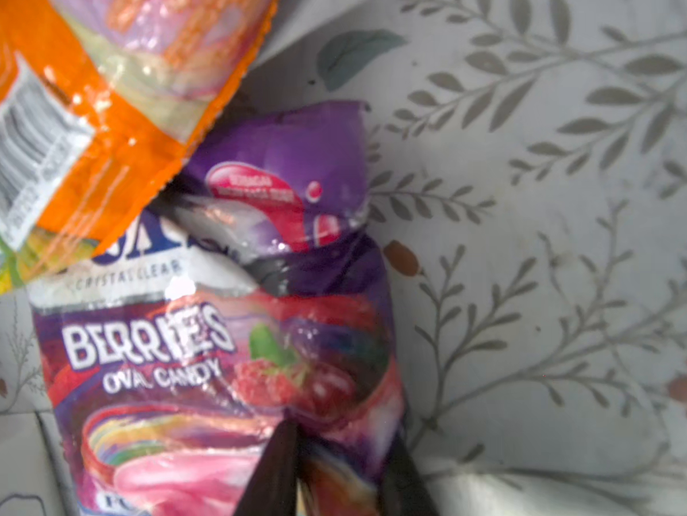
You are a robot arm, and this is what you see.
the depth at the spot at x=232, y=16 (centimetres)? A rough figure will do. 6 centimeters
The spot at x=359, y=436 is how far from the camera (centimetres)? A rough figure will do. 8 centimeters
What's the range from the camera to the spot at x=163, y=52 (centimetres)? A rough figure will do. 6 centimeters
